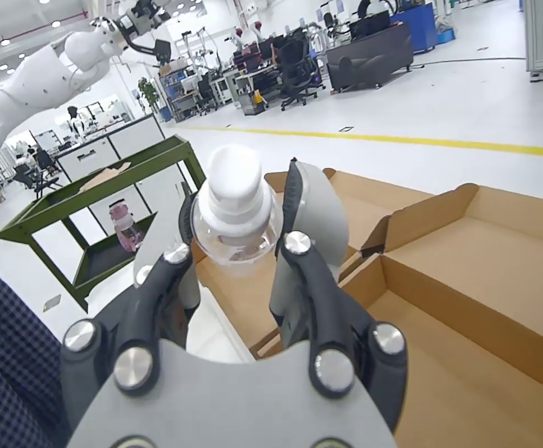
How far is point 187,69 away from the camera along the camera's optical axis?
5.508 metres

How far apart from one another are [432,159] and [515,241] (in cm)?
153.2

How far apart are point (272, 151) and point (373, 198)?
228.5cm

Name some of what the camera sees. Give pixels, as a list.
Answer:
- bottle (232, 214)

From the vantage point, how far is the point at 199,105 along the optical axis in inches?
227.74

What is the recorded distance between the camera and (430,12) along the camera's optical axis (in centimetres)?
341.1

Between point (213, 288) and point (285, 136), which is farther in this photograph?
point (285, 136)

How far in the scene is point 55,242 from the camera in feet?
8.663

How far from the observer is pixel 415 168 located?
1697mm

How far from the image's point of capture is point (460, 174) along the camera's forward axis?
1.512 metres

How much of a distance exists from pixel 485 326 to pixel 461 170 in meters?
1.551

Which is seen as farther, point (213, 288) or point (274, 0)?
point (274, 0)

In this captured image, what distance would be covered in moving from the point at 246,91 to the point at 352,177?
440.8cm

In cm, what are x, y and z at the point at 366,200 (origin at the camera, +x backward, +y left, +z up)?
(-62.6, -21.2, 5.3)

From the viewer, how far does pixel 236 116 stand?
4742 mm

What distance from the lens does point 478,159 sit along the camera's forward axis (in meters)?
1.555

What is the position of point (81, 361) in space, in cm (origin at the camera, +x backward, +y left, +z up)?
(-6.4, 4.6, -3.4)

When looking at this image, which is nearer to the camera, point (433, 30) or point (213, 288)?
point (213, 288)
